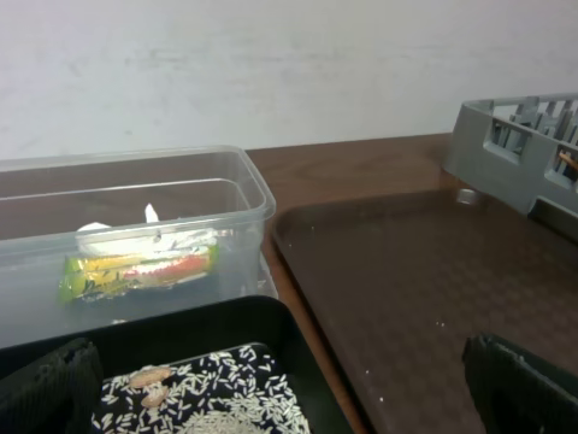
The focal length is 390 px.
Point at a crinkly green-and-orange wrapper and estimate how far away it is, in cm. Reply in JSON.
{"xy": [99, 277], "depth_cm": 25.8}
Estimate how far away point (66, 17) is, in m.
0.464
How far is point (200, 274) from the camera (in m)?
0.283
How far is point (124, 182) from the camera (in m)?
0.356
